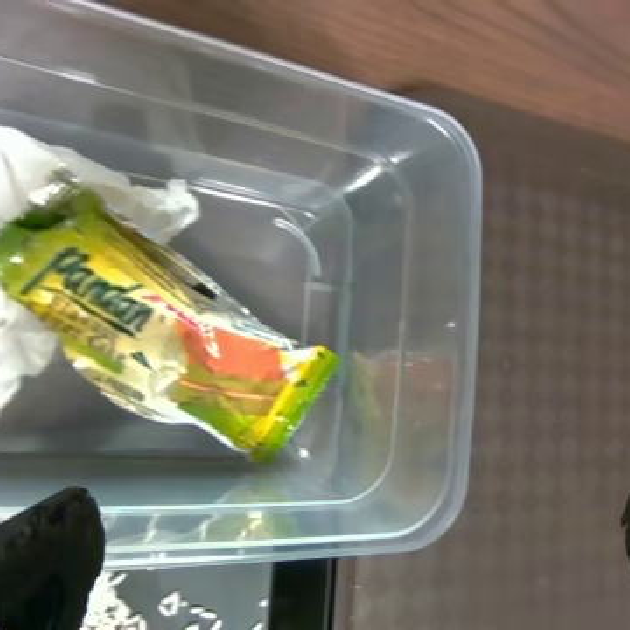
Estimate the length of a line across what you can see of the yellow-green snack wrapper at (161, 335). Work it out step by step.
Real size ≈ 12.6 cm
Edges: (4, 230), (296, 426)
Apparent size = √((296 − 4)² + (426 − 230)²) = 352 px
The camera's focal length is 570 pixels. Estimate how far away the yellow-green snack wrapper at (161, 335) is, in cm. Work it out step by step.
Depth = focal length × real size ÷ apparent size = 570 × 12.6 ÷ 352 = 20.4 cm
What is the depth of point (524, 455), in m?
0.303
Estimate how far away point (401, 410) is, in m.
0.191
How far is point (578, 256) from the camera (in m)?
0.332
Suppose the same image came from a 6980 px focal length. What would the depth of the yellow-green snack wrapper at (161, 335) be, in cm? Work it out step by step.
Depth = focal length × real size ÷ apparent size = 6980 × 12.6 ÷ 352 = 249.9 cm
